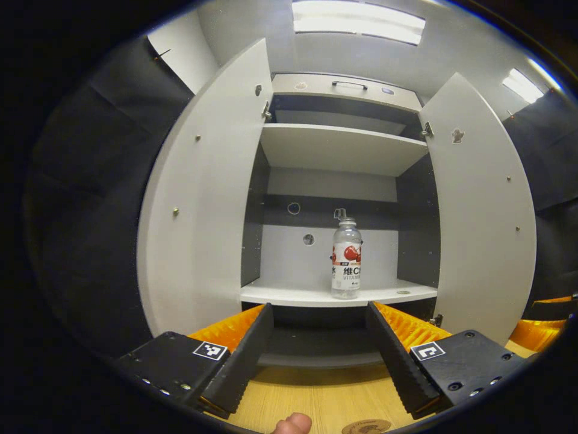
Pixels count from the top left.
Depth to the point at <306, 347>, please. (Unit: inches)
Looks like 17in.
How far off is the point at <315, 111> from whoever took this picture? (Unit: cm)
Somewhere near 52cm.
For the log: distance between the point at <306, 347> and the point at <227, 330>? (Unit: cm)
About 47cm, straight-line.
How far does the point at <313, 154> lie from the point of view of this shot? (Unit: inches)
Roughly 22in from the viewpoint.
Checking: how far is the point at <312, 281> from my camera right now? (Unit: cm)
It's about 60cm away.
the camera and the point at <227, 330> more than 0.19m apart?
nope
